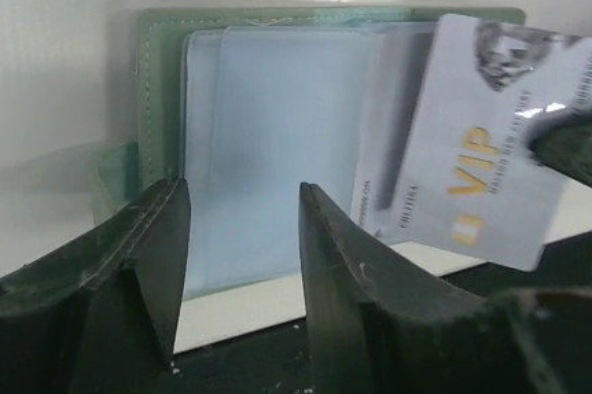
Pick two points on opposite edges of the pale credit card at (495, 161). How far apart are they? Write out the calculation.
Real size ~ 8.5 cm
Edge pixels: (471, 256), (530, 29)
Apparent size = sqrt((530 - 471)**2 + (256 - 29)**2) = 235 px
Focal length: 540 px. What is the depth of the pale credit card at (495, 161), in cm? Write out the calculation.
Depth = focal length * real size / apparent size = 540 * 8.5 / 235 = 19.5 cm
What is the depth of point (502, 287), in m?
0.286
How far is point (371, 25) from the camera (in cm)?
18.3
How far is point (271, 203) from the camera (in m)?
0.187
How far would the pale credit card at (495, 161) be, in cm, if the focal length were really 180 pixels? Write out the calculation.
Depth = focal length * real size / apparent size = 180 * 8.5 / 235 = 6.5 cm
